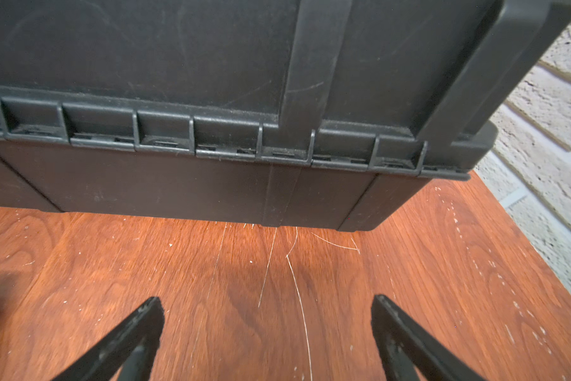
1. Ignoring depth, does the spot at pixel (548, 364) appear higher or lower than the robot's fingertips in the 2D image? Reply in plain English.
The spot at pixel (548, 364) is lower in the 2D image.
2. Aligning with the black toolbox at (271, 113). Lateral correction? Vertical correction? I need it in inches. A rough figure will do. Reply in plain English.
In the wrist camera view, aligning the jaws with the black toolbox takes a move of 0 in right and 3 in up.
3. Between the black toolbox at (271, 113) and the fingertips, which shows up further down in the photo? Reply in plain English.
In the photo, the fingertips appear further down.
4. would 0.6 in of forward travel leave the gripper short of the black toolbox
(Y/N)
Y
